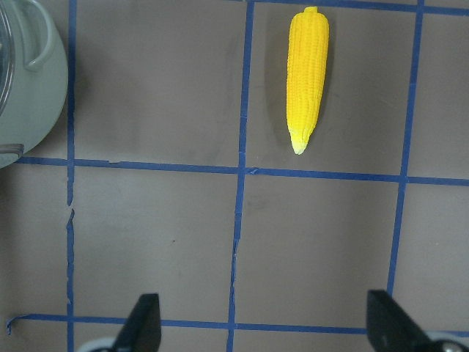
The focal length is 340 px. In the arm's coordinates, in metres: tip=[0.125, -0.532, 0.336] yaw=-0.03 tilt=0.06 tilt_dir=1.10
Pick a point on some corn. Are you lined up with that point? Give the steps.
Corn: at (306, 77)
Spot straight below the gripper: (240, 204)
Error right in the picture ≈ 0.086 m
Error up in the picture ≈ 0.169 m
Picture right, in the arm's axes = (cos(yaw), sin(yaw)) = (cos(-0.03), sin(-0.03)) = (1.000, -0.030)
Picture up, in the arm's axes = (-sin(yaw), cos(yaw)) = (0.030, 1.000)
Move = error right * picture right + error up * picture up = 0.086 * (1.000, -0.030) + 0.169 * (0.030, 1.000) = (0.091, 0.166) m
Goal = tip + move = (0.125, -0.532) + (0.091, 0.166) = (0.216, -0.366) m
Length of the move = sqrt(0.091^2 + 0.166^2) = 0.189 m
Lined up (within 0.02 m)? 0.189 >= 0.02, so no
